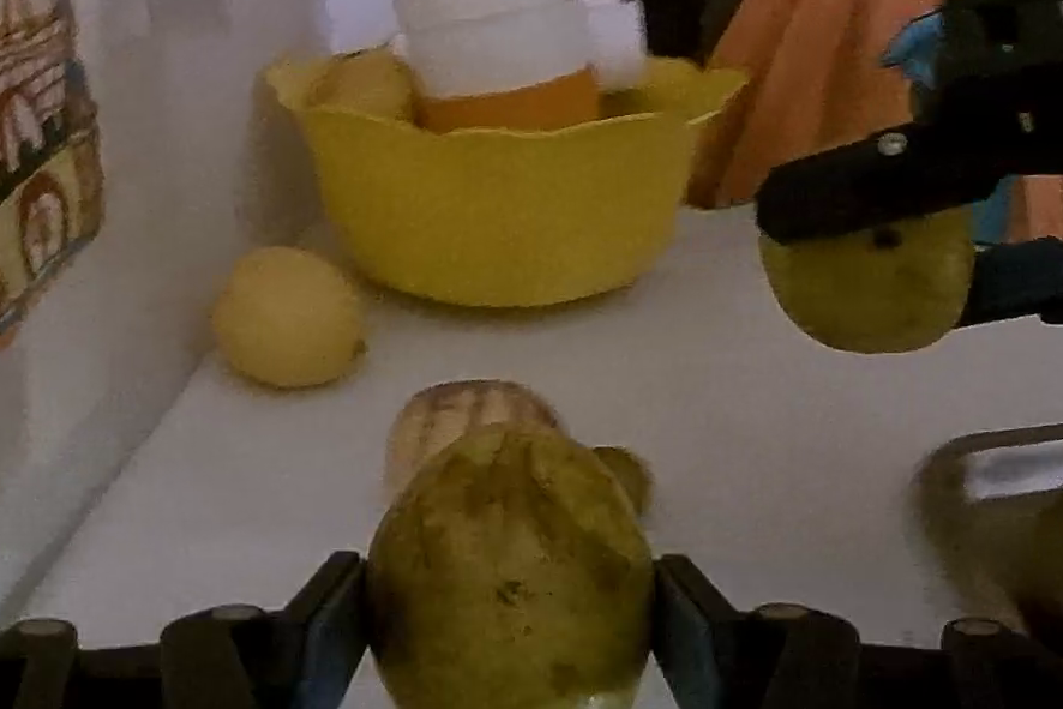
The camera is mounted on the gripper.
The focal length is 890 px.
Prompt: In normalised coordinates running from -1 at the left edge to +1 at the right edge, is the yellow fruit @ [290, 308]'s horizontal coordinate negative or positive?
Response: Negative.

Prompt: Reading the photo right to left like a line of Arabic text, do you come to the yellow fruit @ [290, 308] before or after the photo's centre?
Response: After.

